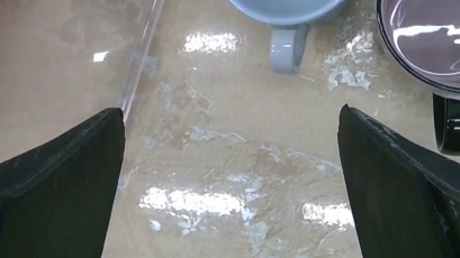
Relative to the dark handle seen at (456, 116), is the camera's pointing error a rightward one?

No

If a perception system reported the dark handle's side relative to the gripper in the camera view with left and right swapped by a bug, which side would it report, right or left?

Left

